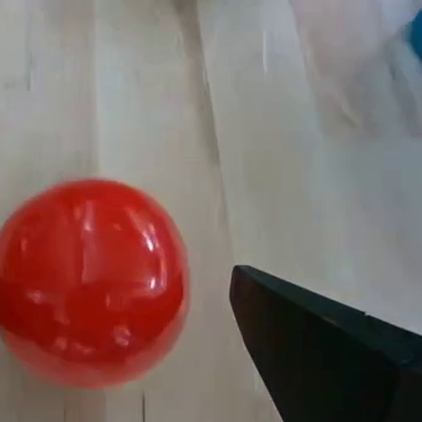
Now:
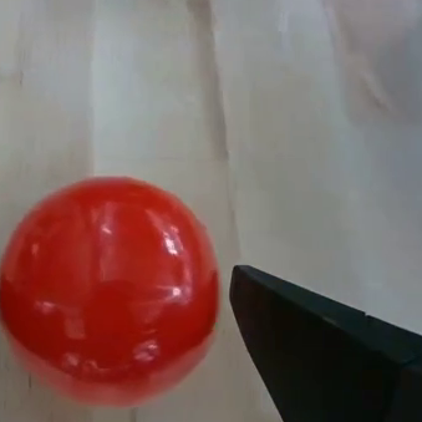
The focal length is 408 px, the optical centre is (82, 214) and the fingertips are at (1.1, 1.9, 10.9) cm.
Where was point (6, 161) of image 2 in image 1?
[16, 162]
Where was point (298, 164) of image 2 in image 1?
[281, 171]
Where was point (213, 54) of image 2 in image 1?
[203, 70]
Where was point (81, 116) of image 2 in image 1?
[85, 123]
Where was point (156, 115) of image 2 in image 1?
[154, 123]
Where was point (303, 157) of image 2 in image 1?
[285, 164]
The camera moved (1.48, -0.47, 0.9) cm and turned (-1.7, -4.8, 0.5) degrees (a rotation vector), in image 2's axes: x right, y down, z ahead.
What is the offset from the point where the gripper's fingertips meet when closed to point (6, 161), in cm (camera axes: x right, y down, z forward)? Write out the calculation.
In image 1: (16, 162)
Lens distortion: small
Without the rotation = (16, 162) rotated by (1.7, 4.8, -0.5) degrees = (50, 151)
Parallax in x = 50 − 6 = 44 px
Pixels from centre = 50 − 82 = -32 px
Depth = (focal length × move right − pixels from centre × move ahead) / parallax = (408 × 1.48 − (-32) × 0.9) / 44 = (603.84 − (-28.8)) / 44 = 632.64 / 44 = 14.4 cm
Right of the camera = (x − centre x) × depth / focal length = (6 − 82) × 14.4 / 408 = -2.7 cm
Down from the camera = (y − centre y) × depth / focal length = (161 − 214) × 14.4 / 408 = -1.9 cm
Offset = (right, down, depth) − fingertips = (-2.7, -1.9, 14.4) − (1.1, 1.9, 10.9) = (-3.8, -3.8, 3.5) cm
Would the fingertips close on that exact spot? no
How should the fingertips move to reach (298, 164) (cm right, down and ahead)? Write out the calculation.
In image 1: (281, 171)
Lens distortion: small
Without the rotation = (281, 171) rotated by (1.7, 4.8, -0.5) degrees = (326, 154)
Parallax in x = 326 − 298 = 28 px
Pixels from centre = 326 − 82 = 244 px
Depth = (focal length × move right − pixels from centre × move ahead) / parallax = (408 × 1.48 − 244 × 0.9) / 28 = (603.84 − 219.6) / 28 = 384.24 / 28 = 13.7 cm
Right of the camera = (x − centre x) × depth / focal length = (298 − 82) × 13.7 / 408 = 7.3 cm
Down from the camera = (y − centre y) × depth / focal length = (164 − 214) × 13.7 / 408 = -1.7 cm
Offset = (right, down, depth) − fingertips = (7.3, -1.7, 13.7) − (1.1, 1.9, 10.9) = (6.2, -3.6, 2.8) cm
Would the fingertips close on that exact spot? no
